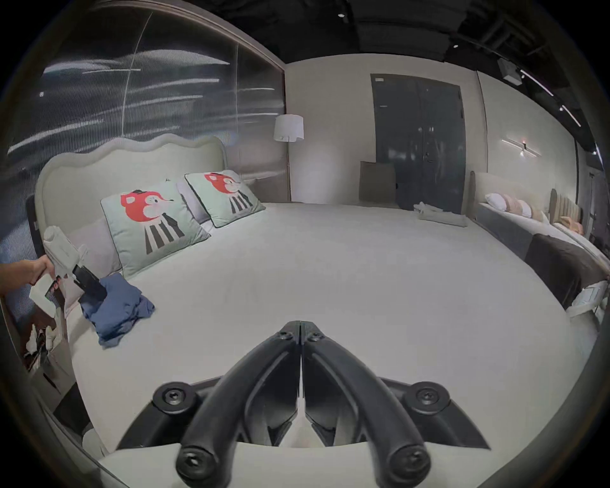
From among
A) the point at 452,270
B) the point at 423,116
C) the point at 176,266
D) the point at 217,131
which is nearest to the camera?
the point at 452,270

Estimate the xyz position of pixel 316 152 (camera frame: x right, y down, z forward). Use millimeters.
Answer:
(173, -1408, 2523)

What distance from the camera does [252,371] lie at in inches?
2.44

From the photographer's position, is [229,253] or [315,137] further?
[315,137]

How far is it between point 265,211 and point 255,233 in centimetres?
43.5

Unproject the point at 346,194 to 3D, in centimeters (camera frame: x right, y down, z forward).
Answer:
(62.5, -77.1, 264.7)

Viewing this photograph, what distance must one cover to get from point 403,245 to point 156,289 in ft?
2.637

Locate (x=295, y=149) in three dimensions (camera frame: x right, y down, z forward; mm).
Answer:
(-156, -1502, 2596)

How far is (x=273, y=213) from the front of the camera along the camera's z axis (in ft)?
3.527

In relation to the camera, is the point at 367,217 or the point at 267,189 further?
the point at 267,189

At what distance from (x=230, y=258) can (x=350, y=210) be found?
75.9cm

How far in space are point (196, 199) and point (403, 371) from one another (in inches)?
46.56

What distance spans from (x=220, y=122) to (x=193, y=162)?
603 millimetres

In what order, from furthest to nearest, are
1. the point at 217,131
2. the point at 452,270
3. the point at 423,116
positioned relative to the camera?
the point at 423,116, the point at 217,131, the point at 452,270

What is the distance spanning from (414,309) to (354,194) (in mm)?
2536

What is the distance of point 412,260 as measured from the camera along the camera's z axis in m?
0.476

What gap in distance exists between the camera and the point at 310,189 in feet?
9.081

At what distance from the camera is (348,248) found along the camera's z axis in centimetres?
58.0

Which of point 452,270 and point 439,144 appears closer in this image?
point 452,270

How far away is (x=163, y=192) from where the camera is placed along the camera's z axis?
640 millimetres

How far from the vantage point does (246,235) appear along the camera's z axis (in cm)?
74.5

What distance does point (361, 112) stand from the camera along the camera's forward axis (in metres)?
2.098

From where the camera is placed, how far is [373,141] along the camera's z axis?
2228 millimetres
